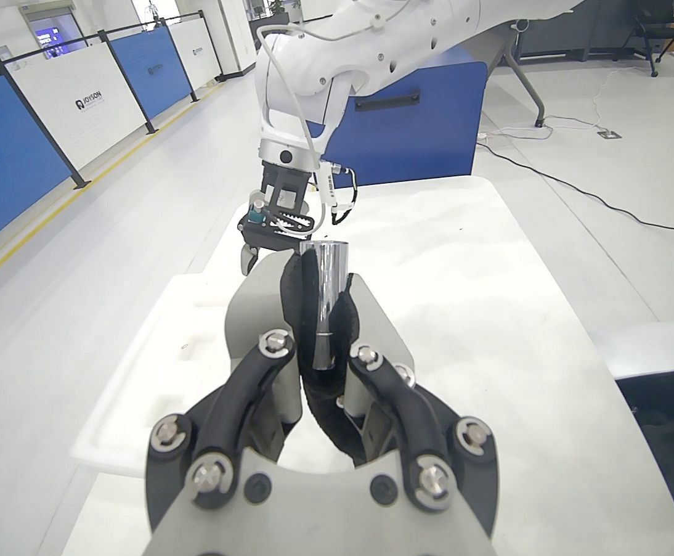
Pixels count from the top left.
Q1. What distance is the lock at (324, 270) from the camera at?
[a] 0.08 m [b] 0.12 m
A1. b

Q2. How far back from the lens is pixel (344, 14)?
[a] 0.28 m [b] 0.16 m [c] 0.09 m
A2. a

Q3. Out of pixel (503, 139) and pixel (20, 318), which one is the farther away?
[a] pixel (503, 139) [b] pixel (20, 318)
A3. a

Q4. What is the direct line distance between pixel (575, 52) and the lock at (324, 270)?
[a] 3.30 m [b] 5.17 m
A4. b

Q5. How far does the camera sit from pixel (231, 58)?
[a] 5.17 m [b] 17.22 m [c] 2.84 m [d] 9.44 m
A5. a

Q6. How far back from the lens is pixel (575, 52)?
[a] 6.24 m [b] 3.42 m
A6. b

Q7. Estimate, in the real 3D scene, the distance from pixel (344, 14) to pixel (503, 139).
[a] 2.36 m [b] 4.80 m [c] 9.77 m [d] 1.16 m
A7. a

Q8. Which one's further back, pixel (408, 249) or pixel (596, 306)?
[a] pixel (408, 249) [b] pixel (596, 306)
A8. b

